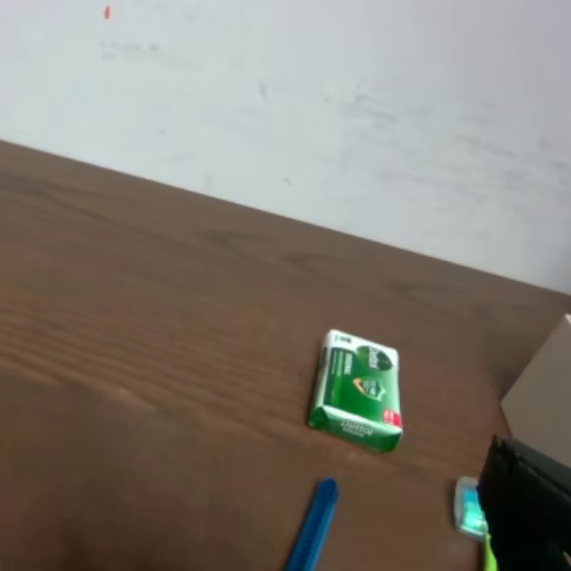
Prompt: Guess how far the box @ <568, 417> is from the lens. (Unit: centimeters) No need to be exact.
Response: about 33 cm

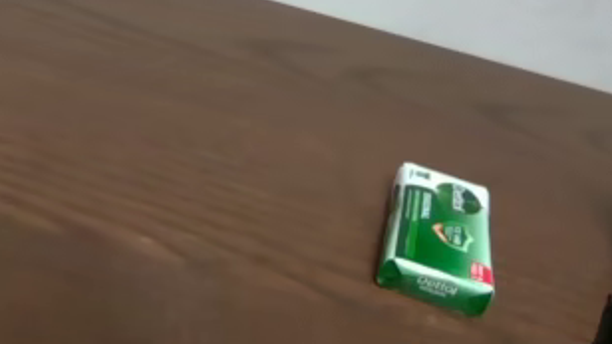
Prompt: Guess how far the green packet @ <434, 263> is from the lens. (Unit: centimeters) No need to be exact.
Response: about 33 cm

